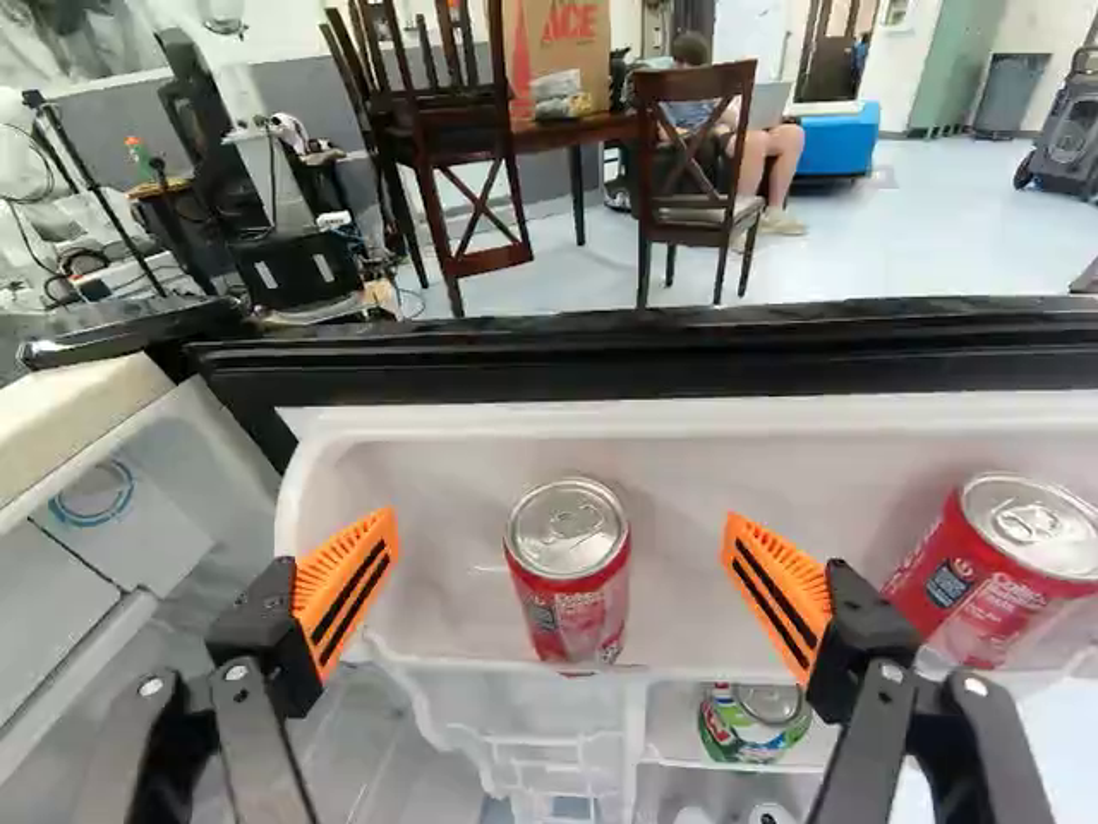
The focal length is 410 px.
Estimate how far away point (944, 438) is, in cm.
17.4
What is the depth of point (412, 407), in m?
0.18
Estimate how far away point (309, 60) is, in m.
2.32
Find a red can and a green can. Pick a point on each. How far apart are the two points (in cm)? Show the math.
Red can: pixel (572, 575), depth: about 16.1 cm
Green can: pixel (740, 730), depth: about 27.6 cm
Gap in the image plane: about 18.8 cm
Depth gap = 27.6 - 16.1 = 11.5 cm
Total distance = sqrt(gap in the image plane^2 + depth gap^2) = sqrt(18.8^2 + 11.5^2) = 22.0 cm
